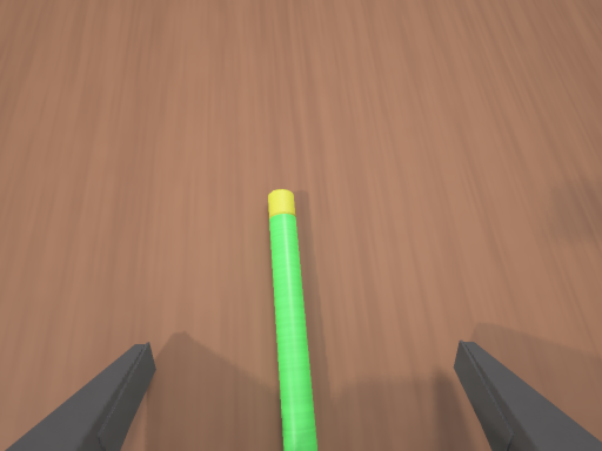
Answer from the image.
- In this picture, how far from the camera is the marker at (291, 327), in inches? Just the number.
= 5
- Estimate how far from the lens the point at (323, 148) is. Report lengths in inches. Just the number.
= 7
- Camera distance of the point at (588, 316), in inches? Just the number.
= 6
